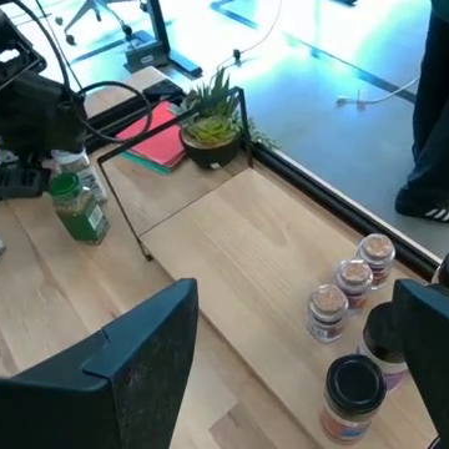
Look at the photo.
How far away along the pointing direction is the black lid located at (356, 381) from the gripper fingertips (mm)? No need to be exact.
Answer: ~145 mm
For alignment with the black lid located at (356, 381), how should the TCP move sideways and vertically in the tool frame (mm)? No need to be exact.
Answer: Right by 61 mm, down by 158 mm
